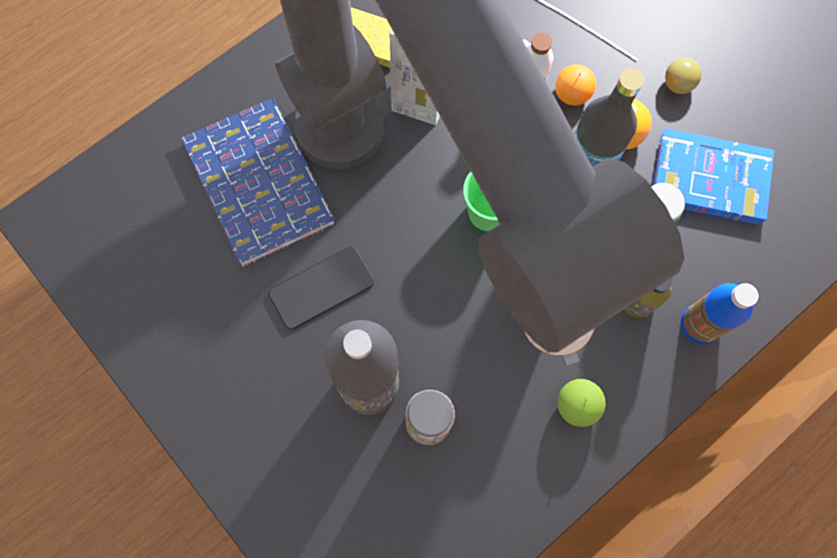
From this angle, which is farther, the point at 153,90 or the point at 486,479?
the point at 153,90

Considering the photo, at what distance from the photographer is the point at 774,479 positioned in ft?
6.155

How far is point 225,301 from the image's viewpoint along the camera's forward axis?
1250 mm

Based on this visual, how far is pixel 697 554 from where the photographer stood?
1829mm

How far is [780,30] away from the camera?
1391mm

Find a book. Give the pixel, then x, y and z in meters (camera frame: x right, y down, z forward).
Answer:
(258, 181), at (-0.248, -0.151, 1.284)

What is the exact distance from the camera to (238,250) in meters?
1.253

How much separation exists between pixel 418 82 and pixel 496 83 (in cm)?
64.3

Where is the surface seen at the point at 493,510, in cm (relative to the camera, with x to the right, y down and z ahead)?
(10.6, 32.8, 117.3)

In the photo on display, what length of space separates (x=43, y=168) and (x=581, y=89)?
4.626 ft

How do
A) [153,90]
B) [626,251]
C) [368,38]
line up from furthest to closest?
[153,90] > [368,38] > [626,251]

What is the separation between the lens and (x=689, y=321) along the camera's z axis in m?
1.213

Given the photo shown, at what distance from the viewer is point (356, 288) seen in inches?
49.21

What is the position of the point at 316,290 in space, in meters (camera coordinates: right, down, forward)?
(-0.155, 0.018, 1.248)

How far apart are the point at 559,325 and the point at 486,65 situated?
0.641 feet

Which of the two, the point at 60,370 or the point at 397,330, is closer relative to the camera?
the point at 397,330

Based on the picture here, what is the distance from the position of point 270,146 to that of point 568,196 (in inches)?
30.96

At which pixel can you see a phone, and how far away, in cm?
(321, 288), 124.9 cm

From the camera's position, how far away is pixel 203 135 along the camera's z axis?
4.277 feet
